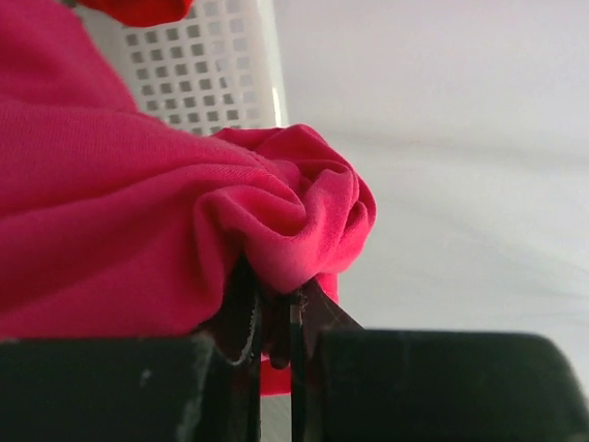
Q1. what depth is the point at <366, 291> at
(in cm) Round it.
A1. That's 56cm.

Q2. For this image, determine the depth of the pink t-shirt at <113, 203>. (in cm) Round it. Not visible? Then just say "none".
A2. Close to 11cm.

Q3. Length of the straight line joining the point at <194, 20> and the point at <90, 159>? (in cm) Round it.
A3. I get 16cm.

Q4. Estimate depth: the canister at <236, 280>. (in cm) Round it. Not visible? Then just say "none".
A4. none

